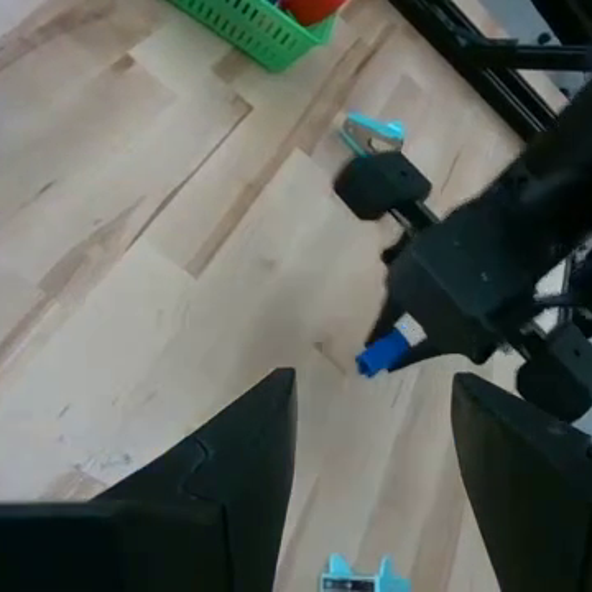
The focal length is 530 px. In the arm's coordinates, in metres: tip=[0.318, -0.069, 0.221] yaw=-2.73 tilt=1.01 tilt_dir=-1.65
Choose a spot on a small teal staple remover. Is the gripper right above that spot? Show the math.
Small teal staple remover: at (372, 137)
Where the gripper would land: (88, 509)
Gap right in the picture: about 0.162 m
Gap up in the picture: about 0.312 m
Picture right, in the arm's axes = (cos(yaw), sin(yaw)) = (cos(-2.73), sin(-2.73)) = (-0.916, -0.400)
Picture up, in the arm's axes = (-sin(yaw), cos(yaw)) = (0.400, -0.916)
Move = gap right * picture right + gap up * picture up = 0.162 * (-0.916, -0.400) + 0.312 * (0.400, -0.916) = (-0.024, -0.351) m
Target = tip + move = (0.318, -0.069) + (-0.024, -0.351) = (0.294, -0.420) m
Distance to move = sqrt((-0.024)^2 + (-0.351)^2) = 0.352 m
Lined up (within 0.02 m)? 0.352 >= 0.02, so no
